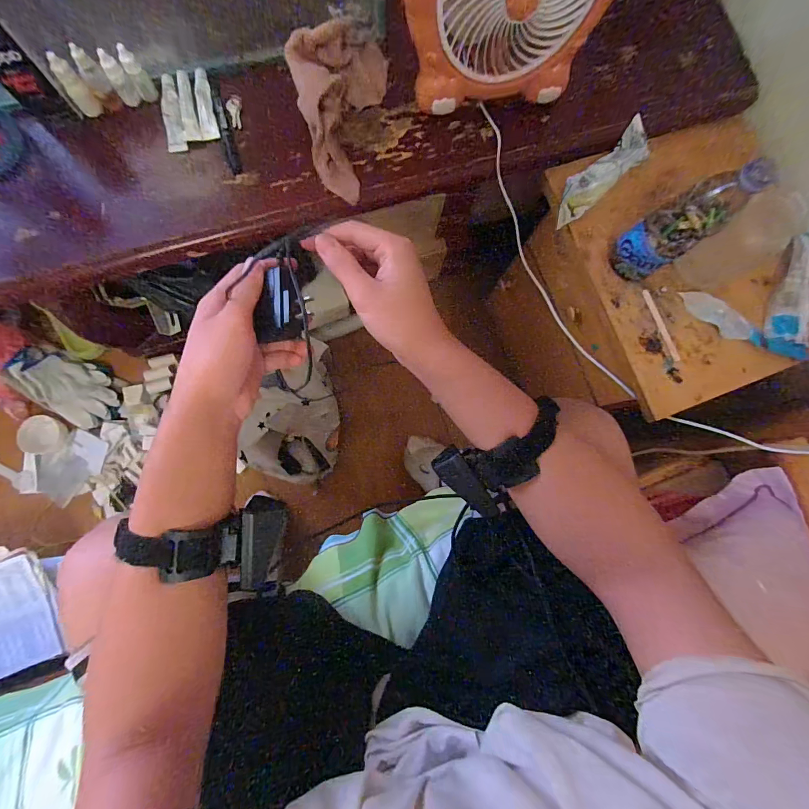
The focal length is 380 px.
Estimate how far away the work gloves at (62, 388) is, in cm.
89.5
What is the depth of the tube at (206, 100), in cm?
49.6
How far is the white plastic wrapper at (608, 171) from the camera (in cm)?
54.7
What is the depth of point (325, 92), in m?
0.43
